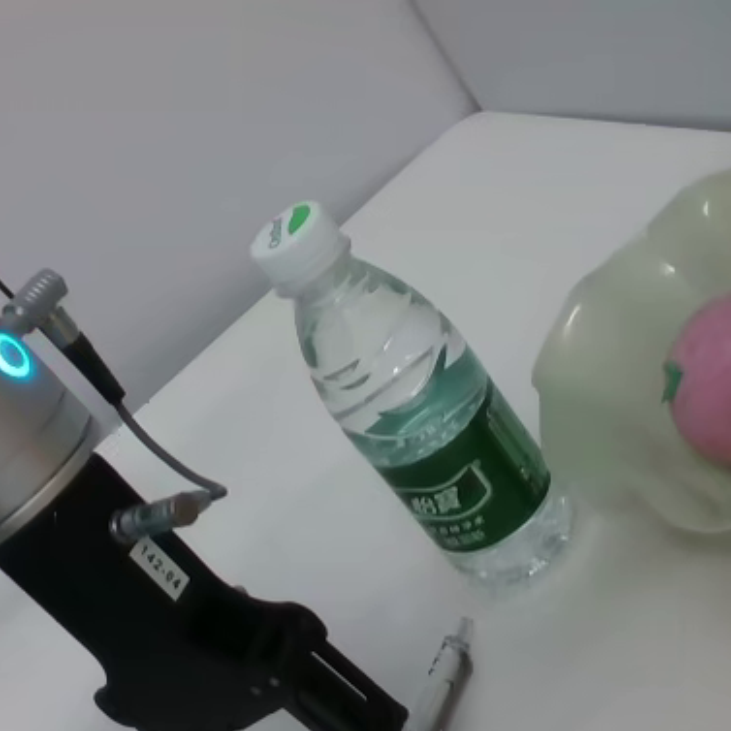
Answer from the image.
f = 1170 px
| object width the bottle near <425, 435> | 58 mm. |
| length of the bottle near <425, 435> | 179 mm. |
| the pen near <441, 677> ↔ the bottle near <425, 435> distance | 98 mm. |
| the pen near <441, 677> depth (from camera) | 465 mm. |
